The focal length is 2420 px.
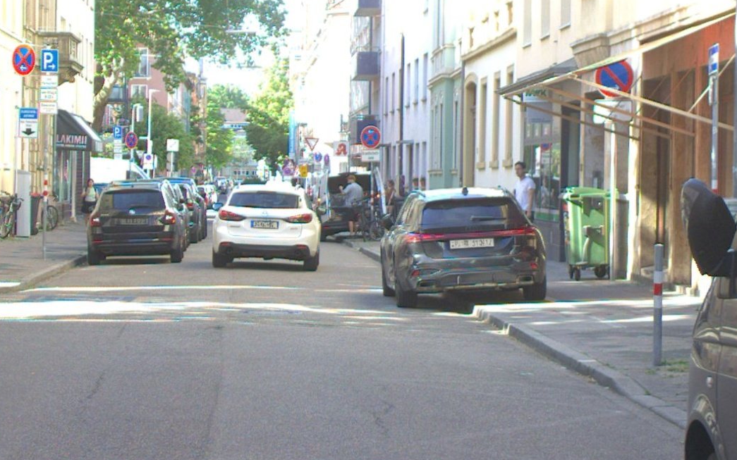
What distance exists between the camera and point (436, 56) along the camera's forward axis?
263 ft

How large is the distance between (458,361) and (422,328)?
460cm

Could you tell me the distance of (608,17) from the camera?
38.9 metres

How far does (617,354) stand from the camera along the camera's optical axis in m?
21.0

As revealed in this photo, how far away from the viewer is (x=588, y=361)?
67.8 ft

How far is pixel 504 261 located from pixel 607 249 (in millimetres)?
6274

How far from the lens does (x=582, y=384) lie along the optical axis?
18.9 m

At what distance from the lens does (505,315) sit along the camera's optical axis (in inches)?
1091

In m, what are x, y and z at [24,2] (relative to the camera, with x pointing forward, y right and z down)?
(58.95, -8.43, -5.55)

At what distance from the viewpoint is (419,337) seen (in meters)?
23.9

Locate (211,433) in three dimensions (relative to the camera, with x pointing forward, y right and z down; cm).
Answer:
(1427, -93, 120)

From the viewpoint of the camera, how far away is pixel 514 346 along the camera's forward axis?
76.8 ft

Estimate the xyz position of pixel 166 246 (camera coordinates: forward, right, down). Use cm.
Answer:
(4437, -372, 30)

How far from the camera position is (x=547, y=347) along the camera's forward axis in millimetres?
23360
